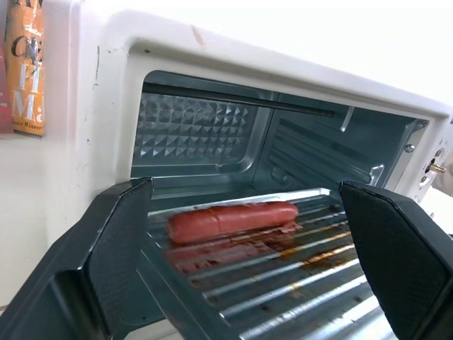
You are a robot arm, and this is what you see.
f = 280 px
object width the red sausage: 21 mm
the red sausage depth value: 197 mm
